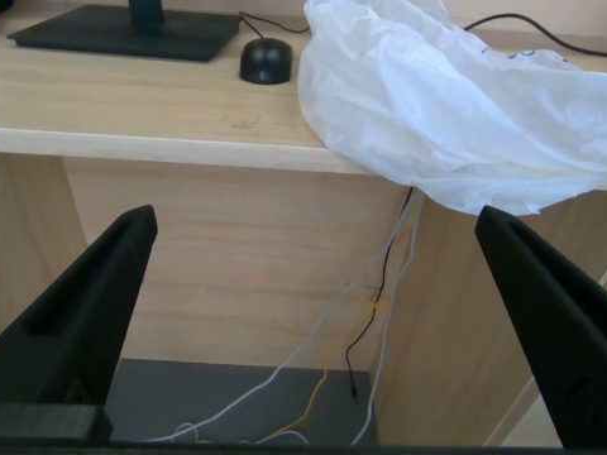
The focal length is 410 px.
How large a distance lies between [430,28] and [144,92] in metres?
0.249

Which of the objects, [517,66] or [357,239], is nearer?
[517,66]

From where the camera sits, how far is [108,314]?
0.090 m

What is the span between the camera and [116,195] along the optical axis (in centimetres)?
83.3

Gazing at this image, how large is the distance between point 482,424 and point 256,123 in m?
0.522

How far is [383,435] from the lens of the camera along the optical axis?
3.311ft

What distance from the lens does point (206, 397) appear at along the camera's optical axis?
1063mm

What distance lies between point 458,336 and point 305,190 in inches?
15.24

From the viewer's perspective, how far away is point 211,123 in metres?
0.322

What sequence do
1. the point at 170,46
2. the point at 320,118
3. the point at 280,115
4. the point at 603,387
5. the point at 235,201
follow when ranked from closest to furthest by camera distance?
the point at 603,387 → the point at 320,118 → the point at 280,115 → the point at 170,46 → the point at 235,201

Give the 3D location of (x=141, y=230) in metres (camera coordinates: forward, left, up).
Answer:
(0.114, 0.046, -0.001)

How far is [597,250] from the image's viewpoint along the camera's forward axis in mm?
388

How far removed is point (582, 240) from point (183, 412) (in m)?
0.980

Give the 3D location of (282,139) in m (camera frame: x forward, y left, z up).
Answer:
(0.302, 0.016, 0.065)

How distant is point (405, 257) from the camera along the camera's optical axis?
866mm

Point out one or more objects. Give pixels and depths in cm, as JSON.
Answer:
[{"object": "pale wooden counter", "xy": [138, 114], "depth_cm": 32.8}, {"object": "grey floor", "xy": [215, 392], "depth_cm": 107.4}]

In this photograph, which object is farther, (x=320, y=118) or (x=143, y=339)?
(x=143, y=339)

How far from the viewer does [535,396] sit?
1.536 ft
